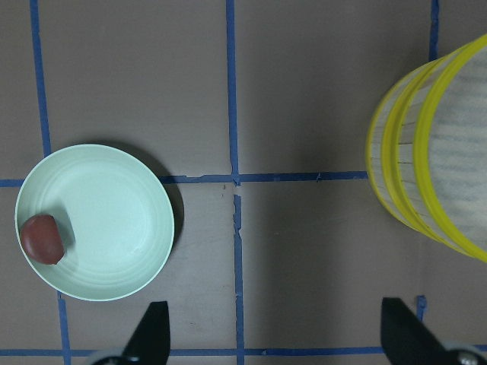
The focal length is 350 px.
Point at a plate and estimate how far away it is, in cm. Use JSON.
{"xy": [107, 201], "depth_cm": 45.8}
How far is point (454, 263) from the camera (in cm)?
46.5
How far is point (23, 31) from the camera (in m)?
0.437
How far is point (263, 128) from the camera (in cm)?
44.7
